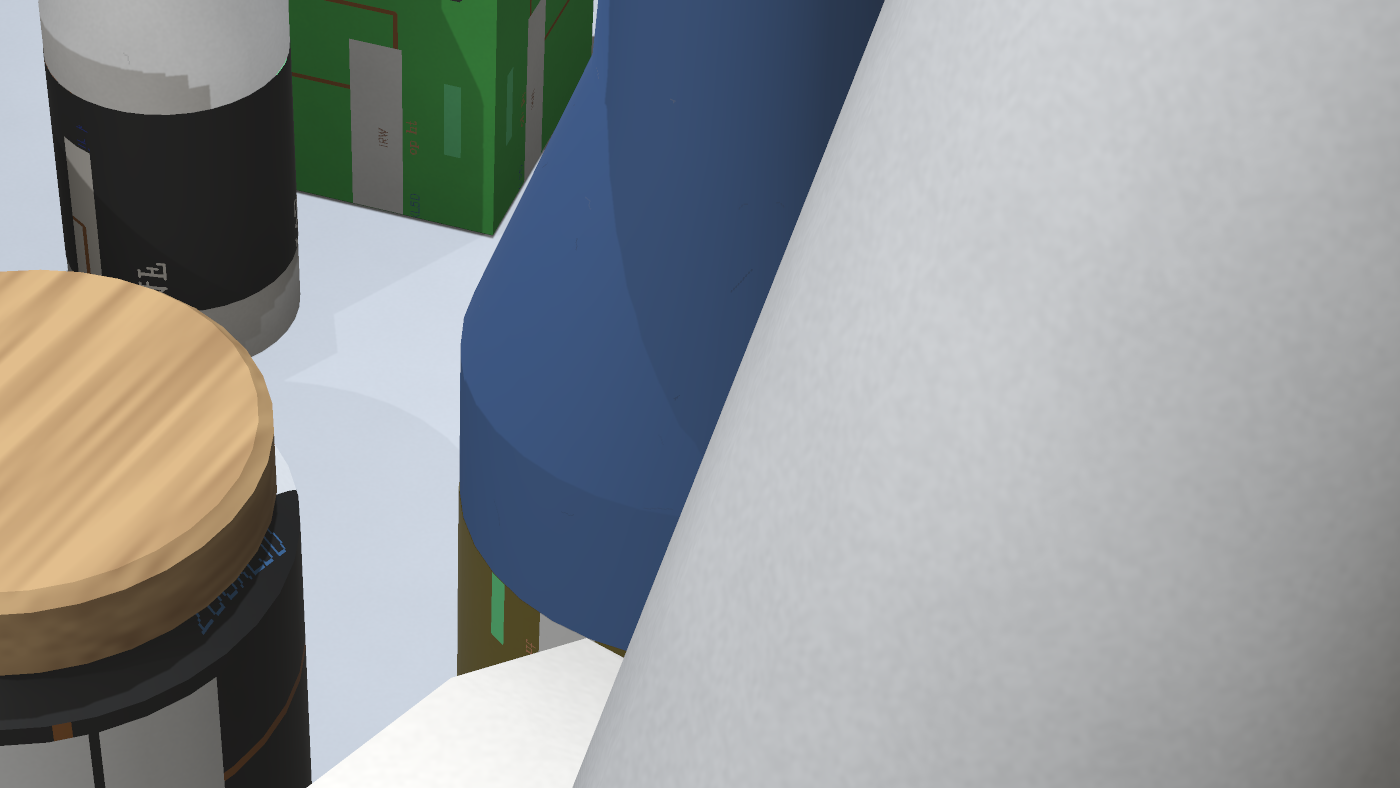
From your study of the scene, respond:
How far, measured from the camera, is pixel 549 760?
0.633ft

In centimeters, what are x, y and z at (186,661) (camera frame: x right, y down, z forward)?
(-6.8, 3.5, 36.5)

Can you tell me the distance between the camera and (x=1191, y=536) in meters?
0.148

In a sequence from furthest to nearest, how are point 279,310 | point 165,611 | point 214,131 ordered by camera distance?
point 279,310
point 214,131
point 165,611

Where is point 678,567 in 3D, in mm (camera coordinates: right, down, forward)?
(-1, 11, 176)

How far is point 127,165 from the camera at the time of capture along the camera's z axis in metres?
0.496

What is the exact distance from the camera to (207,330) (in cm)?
38.8

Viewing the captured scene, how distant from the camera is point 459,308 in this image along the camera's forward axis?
0.548 metres

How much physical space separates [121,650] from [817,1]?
0.450 ft

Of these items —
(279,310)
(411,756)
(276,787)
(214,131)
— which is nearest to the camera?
(411,756)

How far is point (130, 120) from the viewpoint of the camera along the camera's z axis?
49.0 centimetres

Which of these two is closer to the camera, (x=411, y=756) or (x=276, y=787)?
(x=411, y=756)

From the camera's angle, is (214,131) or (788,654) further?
(214,131)

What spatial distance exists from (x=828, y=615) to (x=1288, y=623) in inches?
1.04

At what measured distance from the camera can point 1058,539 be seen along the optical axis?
15.0cm

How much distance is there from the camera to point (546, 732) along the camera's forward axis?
0.196 meters

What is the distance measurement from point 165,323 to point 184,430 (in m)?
0.023

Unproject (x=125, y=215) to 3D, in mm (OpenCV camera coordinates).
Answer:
(-105, -33, 504)

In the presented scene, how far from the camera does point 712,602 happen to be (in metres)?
0.168

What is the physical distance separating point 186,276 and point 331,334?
37 mm

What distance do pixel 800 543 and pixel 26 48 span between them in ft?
1.571
